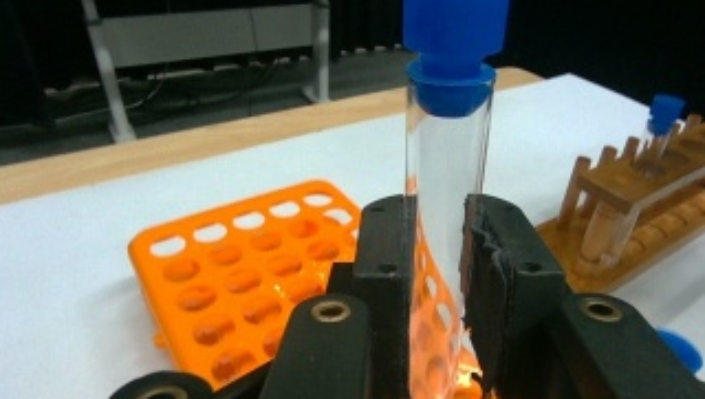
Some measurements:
Along the camera's viewing axis, the blue cap at [452, 84] is 2.4 inches out.
The distance between the lens and pixel [463, 192] is 2.8 inches.
Along the camera's viewing axis, pixel [547, 250] is 3.1 inches out.
Measured point to point, the blue cap at [452, 84] and pixel [463, 192] are 0.7 inches apart.
The camera is separated from pixel [14, 316] by 10.9 inches.
Of pixel [571, 241] and pixel [362, 179], the camera is farther from pixel [362, 179].
Pixel [578, 285] appears at a camera distance of 11.3 inches.
The distance from pixel [571, 241] to pixel [547, 250] is 10.8 inches.
